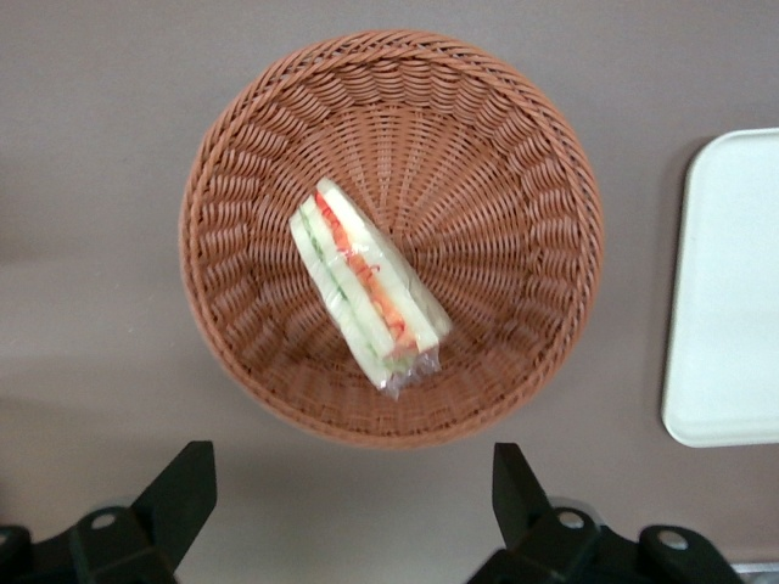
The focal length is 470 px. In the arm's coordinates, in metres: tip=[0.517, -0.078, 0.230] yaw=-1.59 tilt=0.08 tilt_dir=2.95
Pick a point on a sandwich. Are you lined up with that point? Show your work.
Sandwich: at (366, 293)
Going straight down, the gripper lands at: (373, 341)
Gap right in the image ≈ -0.004 m
Gap up in the image ≈ 0.023 m
Image right, in the arm's axes = (cos(yaw), sin(yaw)) = (cos(-1.59), sin(-1.59)) = (-0.019, -1.000)
Image up, in the arm's axes = (-sin(yaw), cos(yaw)) = (1.000, -0.019)
Move = gap right × image right + gap up × image up = -0.004 × (-0.019, -1.000) + 0.023 × (1.000, -0.019) = (0.023, 0.004) m
Goal = tip + move = (0.517, -0.078) + (0.023, 0.004) = (0.540, -0.074) m
Distance to move = √(0.023² + 0.004²) = 0.023 m
Lined up (within 0.02 m)? 0.023 ≥ 0.02, so no
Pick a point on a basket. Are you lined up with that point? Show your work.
Basket: at (245, 183)
Going straight down, the gripper lands at: (373, 341)
Gap right in the image ≈ -0.095 m
Gap up in the image ≈ 0.089 m
Image right, in the arm's axes = (cos(yaw), sin(yaw)) = (cos(-1.59), sin(-1.59)) = (-0.019, -1.000)
Image up, in the arm's axes = (-sin(yaw), cos(yaw)) = (1.000, -0.019)
Move = gap right × image right + gap up × image up = -0.095 × (-0.019, -1.000) + 0.089 × (1.000, -0.019) = (0.091, 0.093) m
Goal = tip + move = (0.517, -0.078) + (0.091, 0.093) = (0.608, 0.015) m
Distance to move = √(0.091² + 0.093²) = 0.130 m
Lined up (within 0.02 m)? 0.130 ≥ 0.02, so no
